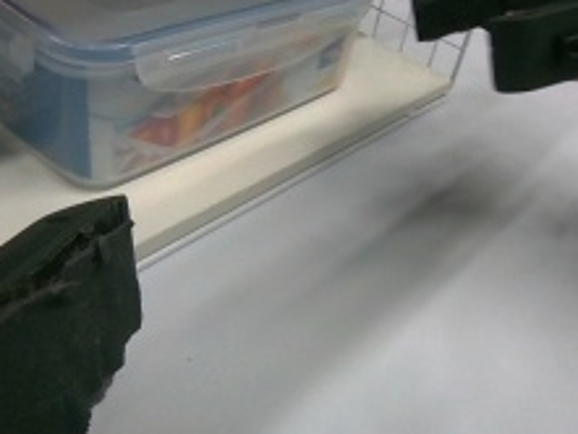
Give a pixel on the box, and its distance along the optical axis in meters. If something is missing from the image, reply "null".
<129, 32>, 0.212 m

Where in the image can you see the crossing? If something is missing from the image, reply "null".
null

